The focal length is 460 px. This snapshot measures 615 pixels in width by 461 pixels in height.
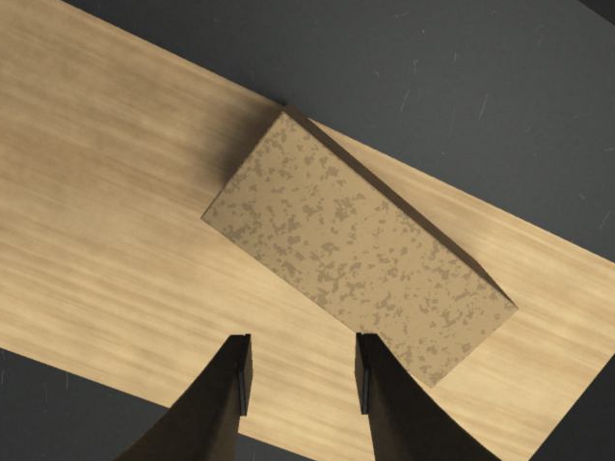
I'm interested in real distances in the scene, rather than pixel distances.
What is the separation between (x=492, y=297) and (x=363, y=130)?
0.407ft

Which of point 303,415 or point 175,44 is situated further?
point 303,415

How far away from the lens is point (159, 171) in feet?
0.97

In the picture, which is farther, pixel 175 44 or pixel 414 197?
pixel 414 197

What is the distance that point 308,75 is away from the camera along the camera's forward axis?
11.00 inches

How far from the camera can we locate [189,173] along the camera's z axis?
0.30 metres

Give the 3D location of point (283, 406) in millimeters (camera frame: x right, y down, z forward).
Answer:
(-18, 136, 356)

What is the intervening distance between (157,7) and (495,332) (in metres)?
0.31

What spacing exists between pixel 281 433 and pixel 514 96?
29.4 cm

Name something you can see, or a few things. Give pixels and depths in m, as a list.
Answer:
- box [358,248]: 0.239 m

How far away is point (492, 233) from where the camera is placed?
1.016 ft

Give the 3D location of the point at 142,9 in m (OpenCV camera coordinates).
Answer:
(-0.094, -0.126, 0.268)

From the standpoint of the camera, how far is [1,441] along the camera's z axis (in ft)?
1.21

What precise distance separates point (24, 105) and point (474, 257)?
0.992 ft

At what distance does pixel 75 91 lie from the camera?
0.28 m

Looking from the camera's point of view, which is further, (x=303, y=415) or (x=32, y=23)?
(x=303, y=415)

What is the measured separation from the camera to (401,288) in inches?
9.71

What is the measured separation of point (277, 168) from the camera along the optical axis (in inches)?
8.90
